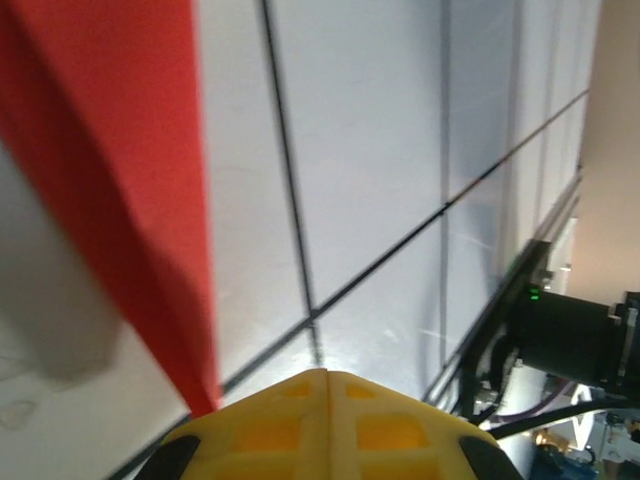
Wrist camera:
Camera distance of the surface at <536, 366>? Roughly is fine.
Estimated at 12 inches.
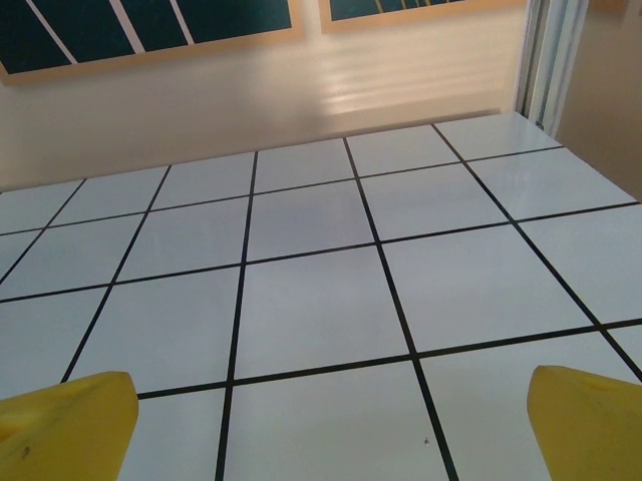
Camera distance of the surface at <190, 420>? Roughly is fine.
Estimated at 8 inches.
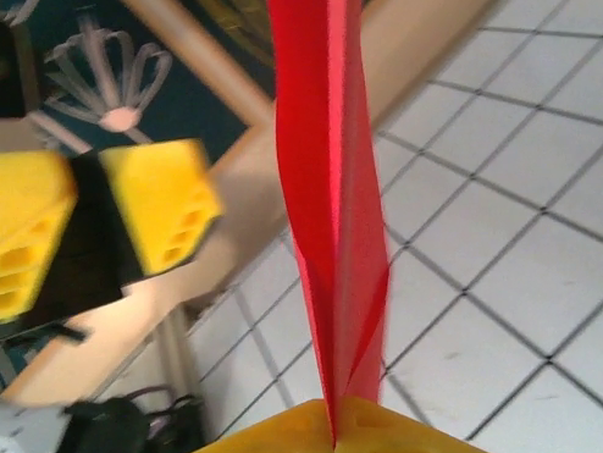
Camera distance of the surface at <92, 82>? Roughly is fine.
Estimated at 24 inches.
